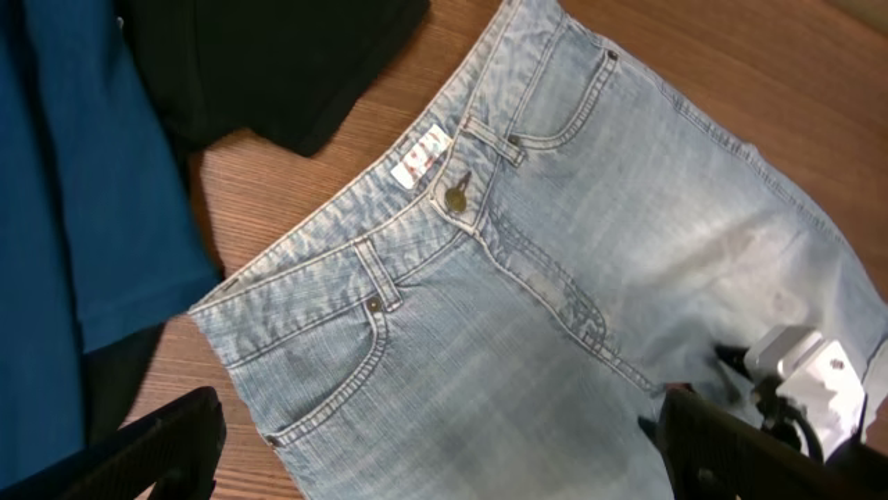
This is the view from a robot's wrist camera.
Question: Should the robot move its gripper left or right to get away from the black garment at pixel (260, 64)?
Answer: right

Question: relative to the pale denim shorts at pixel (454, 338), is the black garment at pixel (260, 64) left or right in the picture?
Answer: left

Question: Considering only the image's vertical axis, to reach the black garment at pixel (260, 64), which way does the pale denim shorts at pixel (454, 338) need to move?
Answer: up

